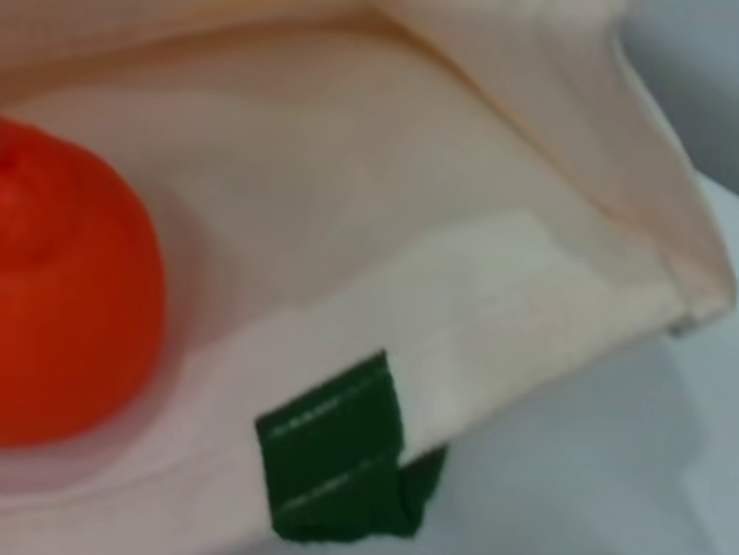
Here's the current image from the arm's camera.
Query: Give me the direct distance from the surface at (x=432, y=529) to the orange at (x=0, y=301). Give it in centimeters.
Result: around 13.5 cm
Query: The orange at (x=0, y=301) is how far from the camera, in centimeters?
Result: around 24.6 cm
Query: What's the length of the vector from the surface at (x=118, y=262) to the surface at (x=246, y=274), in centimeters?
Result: around 4.9 cm
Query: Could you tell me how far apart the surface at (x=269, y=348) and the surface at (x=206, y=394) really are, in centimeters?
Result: around 2.3 cm
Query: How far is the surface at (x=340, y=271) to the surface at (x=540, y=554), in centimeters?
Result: around 10.1 cm
